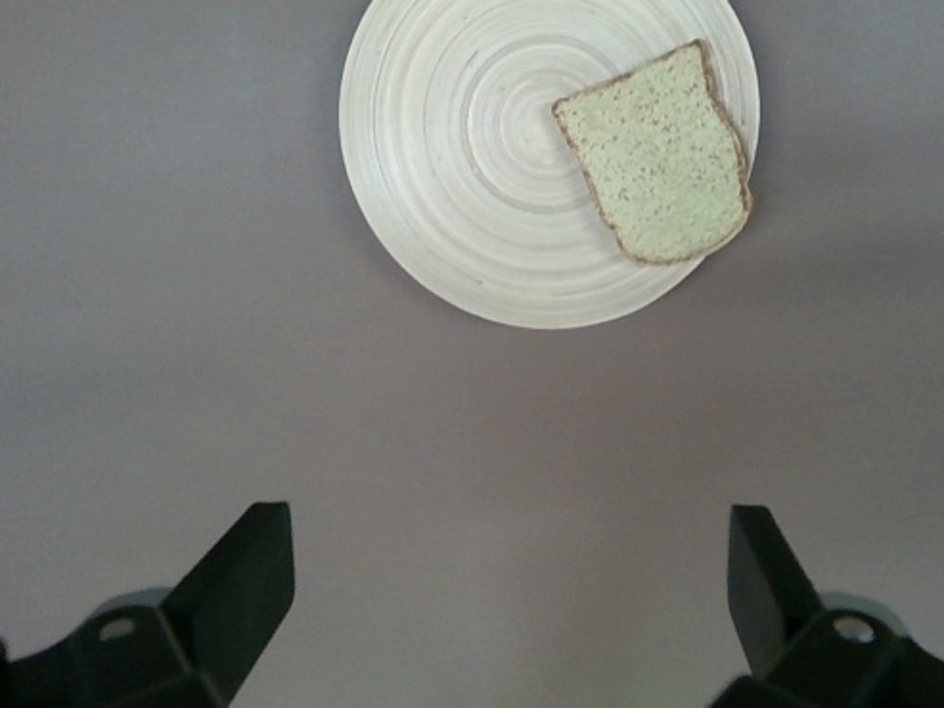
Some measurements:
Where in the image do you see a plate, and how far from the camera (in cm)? (x=466, y=110), 56.3 centimeters
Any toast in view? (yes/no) Yes.
